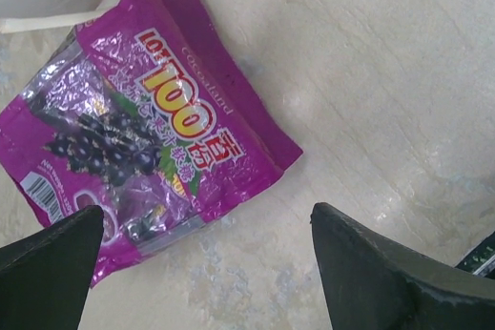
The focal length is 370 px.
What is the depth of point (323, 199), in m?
0.247
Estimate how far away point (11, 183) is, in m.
0.327
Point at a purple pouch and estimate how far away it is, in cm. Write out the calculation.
Location: (142, 123)
Opposite edges: (69, 37), (195, 228)
Apparent size = sqrt((195 - 69)^2 + (228 - 37)^2) = 229 px
Actual size: about 12.8 cm
Depth = focal length * actual size / apparent size = 370 * 12.8 / 229 = 20.7 cm
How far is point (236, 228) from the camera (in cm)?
27.3
